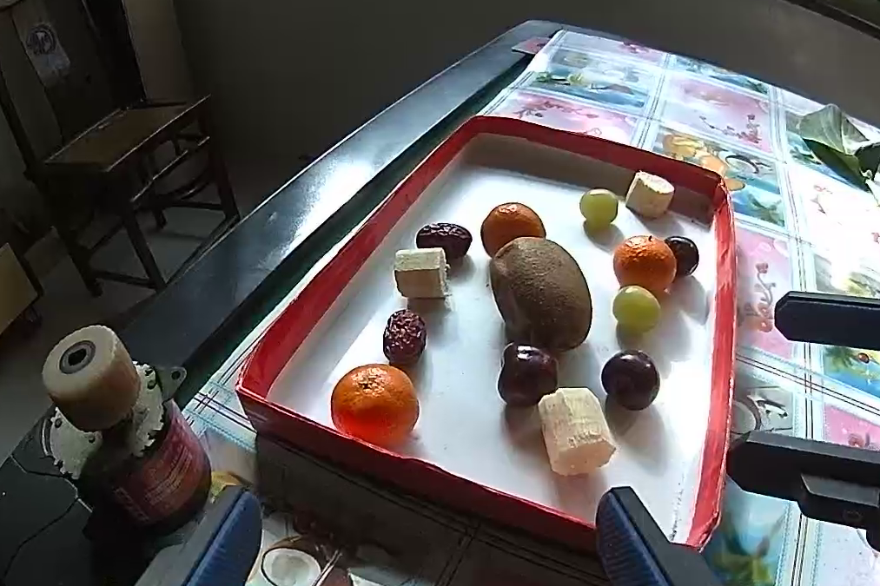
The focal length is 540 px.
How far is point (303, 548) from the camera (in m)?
0.198
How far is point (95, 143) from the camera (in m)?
1.118
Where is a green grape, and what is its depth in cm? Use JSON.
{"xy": [634, 306], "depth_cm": 25.3}
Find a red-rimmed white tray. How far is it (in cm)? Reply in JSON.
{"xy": [475, 454], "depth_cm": 22.1}
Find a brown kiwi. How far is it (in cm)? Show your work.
Location: (538, 282)
Endpoints: (520, 237), (563, 350)
Span in the image = √((563 − 520)² + (350 − 237)²) = 121 px
Physical span ≈ 5.8 cm
Depth = focal length × physical span / span in the image = 540 × 5.8 / 121 = 25.9 cm
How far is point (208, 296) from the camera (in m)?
0.289
